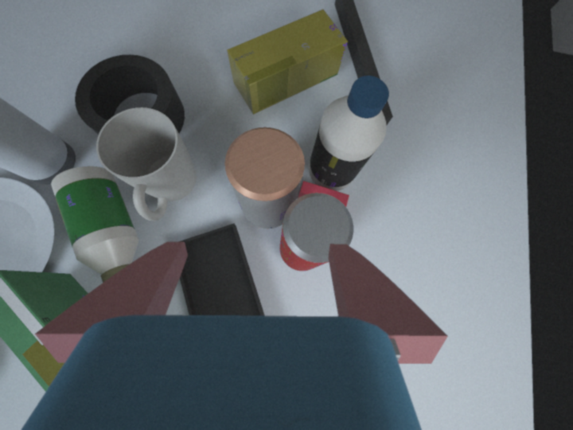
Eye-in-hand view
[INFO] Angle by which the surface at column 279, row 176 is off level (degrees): 0
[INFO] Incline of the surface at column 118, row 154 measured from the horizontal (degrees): 87
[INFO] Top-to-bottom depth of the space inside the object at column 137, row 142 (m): 0.085
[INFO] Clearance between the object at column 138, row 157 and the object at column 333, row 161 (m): 0.135
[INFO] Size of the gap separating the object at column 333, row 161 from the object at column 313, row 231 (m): 0.055
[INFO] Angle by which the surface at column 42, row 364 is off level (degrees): 0
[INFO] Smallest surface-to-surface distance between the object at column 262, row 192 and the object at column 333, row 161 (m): 0.031
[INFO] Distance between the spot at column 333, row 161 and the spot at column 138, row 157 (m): 0.221
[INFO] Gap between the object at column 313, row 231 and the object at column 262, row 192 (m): 0.010
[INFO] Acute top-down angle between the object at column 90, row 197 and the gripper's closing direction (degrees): 62
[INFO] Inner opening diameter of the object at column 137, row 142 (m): 0.070
